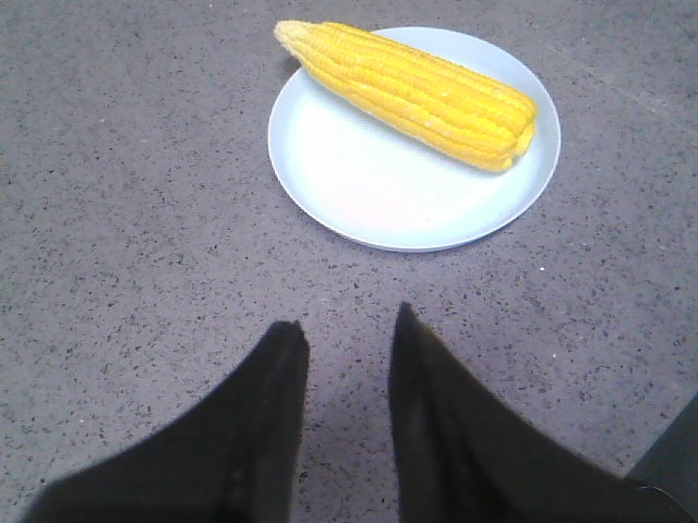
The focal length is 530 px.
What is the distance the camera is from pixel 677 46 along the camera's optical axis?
1.274 ft

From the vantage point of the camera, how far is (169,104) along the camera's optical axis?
0.394 m

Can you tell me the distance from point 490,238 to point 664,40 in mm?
218

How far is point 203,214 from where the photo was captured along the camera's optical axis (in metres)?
0.340

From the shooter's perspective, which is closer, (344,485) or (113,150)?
(344,485)

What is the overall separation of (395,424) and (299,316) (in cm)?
19.1

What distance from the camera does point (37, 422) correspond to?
280 millimetres

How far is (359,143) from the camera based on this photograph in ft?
1.171

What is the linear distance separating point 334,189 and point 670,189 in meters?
0.204

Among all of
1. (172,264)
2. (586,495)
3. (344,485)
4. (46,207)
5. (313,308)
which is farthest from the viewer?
(46,207)

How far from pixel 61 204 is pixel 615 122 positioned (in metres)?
0.368

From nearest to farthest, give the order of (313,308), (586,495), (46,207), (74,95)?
(586,495)
(313,308)
(46,207)
(74,95)

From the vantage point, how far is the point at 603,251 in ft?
1.011

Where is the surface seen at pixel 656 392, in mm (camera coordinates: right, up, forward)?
(151, -77, 267)

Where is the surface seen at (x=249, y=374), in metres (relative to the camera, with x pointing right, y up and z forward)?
(-0.018, -0.024, 0.093)

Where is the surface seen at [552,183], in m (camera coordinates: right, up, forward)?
(0.126, 0.034, 0.335)

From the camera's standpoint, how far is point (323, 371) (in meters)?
0.283

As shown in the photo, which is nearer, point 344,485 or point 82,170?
point 344,485

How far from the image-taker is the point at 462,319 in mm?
292

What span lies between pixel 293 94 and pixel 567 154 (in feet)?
0.605

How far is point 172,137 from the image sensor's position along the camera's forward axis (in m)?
0.376

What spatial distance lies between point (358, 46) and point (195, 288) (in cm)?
17.8
